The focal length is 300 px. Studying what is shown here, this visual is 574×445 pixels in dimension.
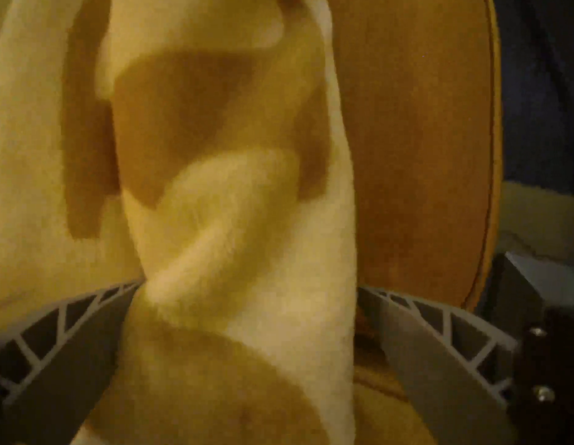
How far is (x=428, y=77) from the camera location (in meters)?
0.13

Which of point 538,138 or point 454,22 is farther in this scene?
point 538,138

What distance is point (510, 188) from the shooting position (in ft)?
1.95

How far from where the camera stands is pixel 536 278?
0.48 metres

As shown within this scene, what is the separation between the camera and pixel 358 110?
128mm

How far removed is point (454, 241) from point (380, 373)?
7.1cm

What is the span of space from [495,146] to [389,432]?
0.501 ft

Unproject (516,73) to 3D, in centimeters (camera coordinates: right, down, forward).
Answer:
(57.9, -36.2, 66.2)

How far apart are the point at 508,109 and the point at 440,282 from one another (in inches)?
29.48

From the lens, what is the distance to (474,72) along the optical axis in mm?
146

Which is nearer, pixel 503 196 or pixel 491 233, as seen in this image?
pixel 491 233

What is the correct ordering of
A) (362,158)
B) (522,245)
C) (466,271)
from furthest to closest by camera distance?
(522,245)
(466,271)
(362,158)

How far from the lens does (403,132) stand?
131mm

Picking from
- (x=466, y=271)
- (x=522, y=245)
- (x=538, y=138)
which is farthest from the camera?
(x=538, y=138)

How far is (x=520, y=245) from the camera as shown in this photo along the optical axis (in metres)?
0.56

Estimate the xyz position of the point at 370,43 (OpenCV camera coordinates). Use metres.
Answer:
(0.039, -0.081, 0.129)

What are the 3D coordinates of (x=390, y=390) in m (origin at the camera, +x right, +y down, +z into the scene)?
(0.048, 0.077, 0.134)

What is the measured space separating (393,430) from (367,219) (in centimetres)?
9.4

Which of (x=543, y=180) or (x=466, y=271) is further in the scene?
(x=543, y=180)

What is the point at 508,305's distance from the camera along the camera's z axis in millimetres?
499

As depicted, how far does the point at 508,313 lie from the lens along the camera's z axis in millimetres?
495

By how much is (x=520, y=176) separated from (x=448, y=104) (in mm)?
654

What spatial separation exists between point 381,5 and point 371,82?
42mm
